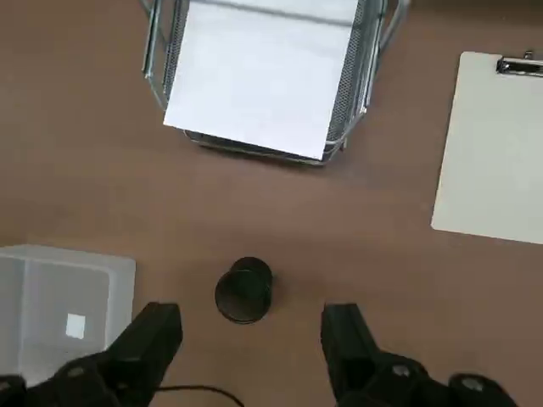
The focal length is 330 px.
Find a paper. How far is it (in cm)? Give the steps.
Pixel: (260, 63)
Edge pixels: (181, 44), (339, 80)
Apparent size = √((339 - 181)² + (80 - 44)²) = 162 px
Actual size ≈ 20.7 cm
Depth = focal length · actual size / apparent size = 330 · 20.7 / 162 = 42.2 cm
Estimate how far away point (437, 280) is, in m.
0.592
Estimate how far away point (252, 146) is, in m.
0.554
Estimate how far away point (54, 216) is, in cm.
62.0
